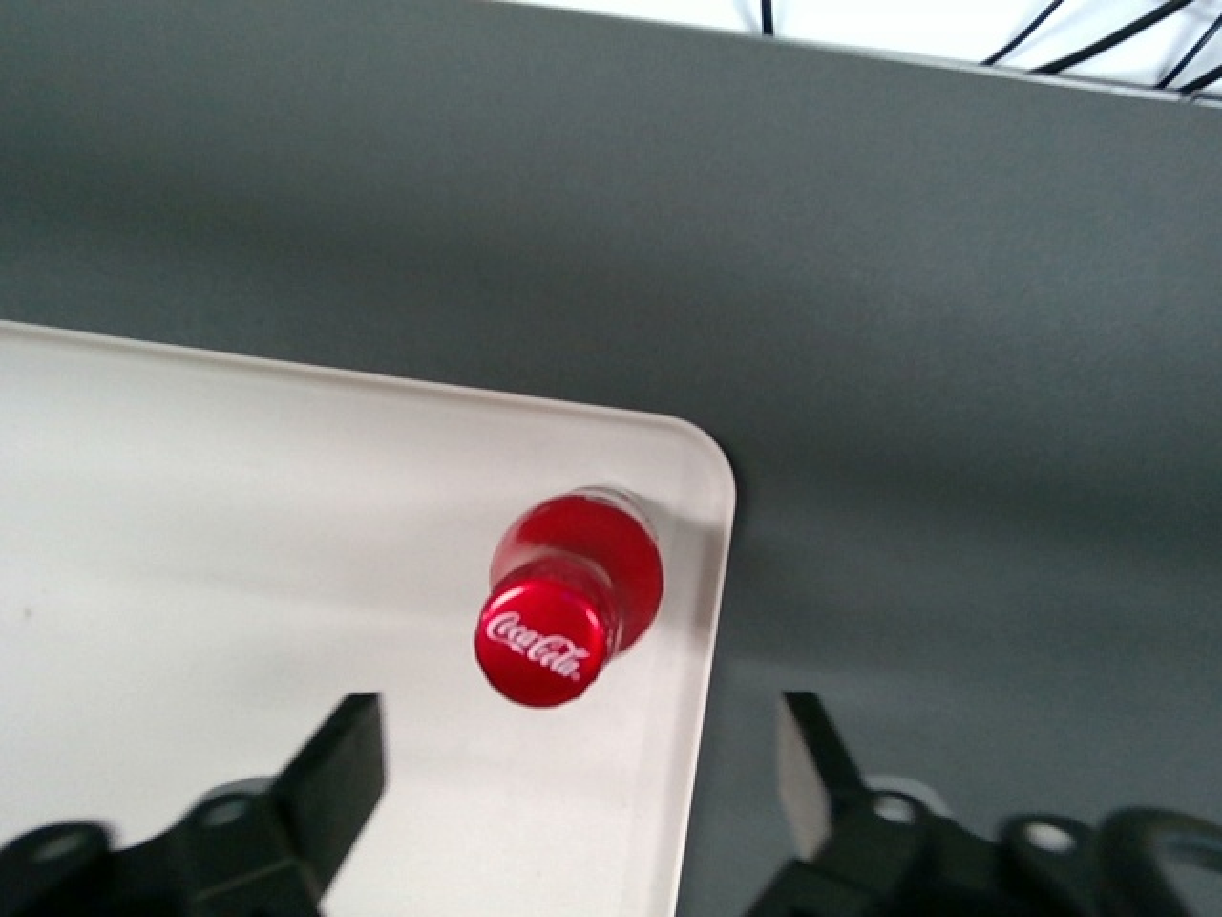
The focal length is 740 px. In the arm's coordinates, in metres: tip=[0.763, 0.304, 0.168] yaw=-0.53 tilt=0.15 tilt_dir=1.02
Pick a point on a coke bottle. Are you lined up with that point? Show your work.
Coke bottle: pixel (566, 608)
Going straight down, the gripper lands at: (579, 684)
Offset right in the picture ≈ -0.003 m
Offset up in the picture ≈ 0.018 m
Picture right, in the arm's axes = (cos(yaw), sin(yaw)) = (cos(-0.53), sin(-0.53)) = (0.863, -0.506)
Picture up, in the arm's axes = (-sin(yaw), cos(yaw)) = (0.506, 0.863)
Move = offset right × picture right + offset up × picture up = -0.003 × (0.863, -0.506) + 0.018 × (0.506, 0.863) = (0.007, 0.017) m
Goal = tip + move = (0.763, 0.304) + (0.007, 0.017) = (0.770, 0.321) m
Distance to move = √(0.007² + 0.017²) = 0.018 m
Lined up (within 0.02 m)? 0.018 < 0.02, so yes
